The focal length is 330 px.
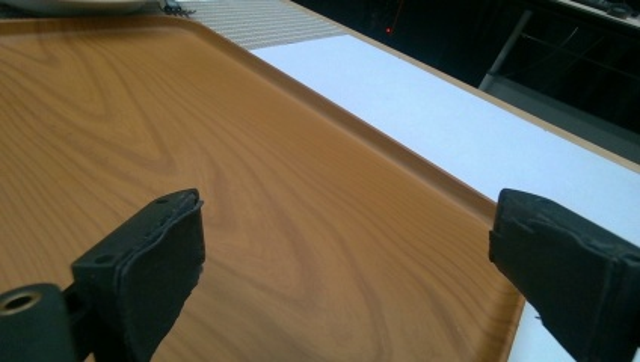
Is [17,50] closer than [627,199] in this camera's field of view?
Yes

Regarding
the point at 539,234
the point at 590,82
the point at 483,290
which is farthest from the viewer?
the point at 590,82

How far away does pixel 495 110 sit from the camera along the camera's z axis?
0.384 meters

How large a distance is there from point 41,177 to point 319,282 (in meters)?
0.143

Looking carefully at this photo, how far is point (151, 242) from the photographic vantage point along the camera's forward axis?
6.7 centimetres

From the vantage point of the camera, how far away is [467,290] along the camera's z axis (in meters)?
0.166

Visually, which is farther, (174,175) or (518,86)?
(518,86)

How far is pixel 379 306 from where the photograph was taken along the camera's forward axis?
14.7 centimetres

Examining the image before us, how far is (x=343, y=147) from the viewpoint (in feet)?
0.786

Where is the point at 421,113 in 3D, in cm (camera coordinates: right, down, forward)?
(10.3, -6.7, 32.9)

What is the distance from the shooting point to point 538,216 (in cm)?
7.5

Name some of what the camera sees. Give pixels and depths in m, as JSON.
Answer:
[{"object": "tray", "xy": [227, 136], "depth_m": 0.216}]

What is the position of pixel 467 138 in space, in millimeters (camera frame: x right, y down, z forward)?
(140, -41, 311)

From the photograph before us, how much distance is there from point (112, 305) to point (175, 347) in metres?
0.070

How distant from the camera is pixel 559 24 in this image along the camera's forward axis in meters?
1.365

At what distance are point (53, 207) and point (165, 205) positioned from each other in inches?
4.09

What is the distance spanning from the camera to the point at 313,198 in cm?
19.1

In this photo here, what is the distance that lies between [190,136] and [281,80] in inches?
4.37
